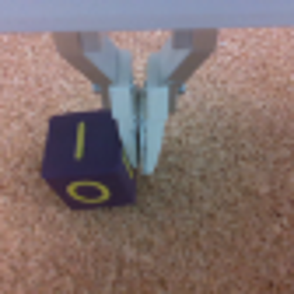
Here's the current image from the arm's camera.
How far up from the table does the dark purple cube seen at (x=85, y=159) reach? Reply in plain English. Its top is 5.0 centimeters up.
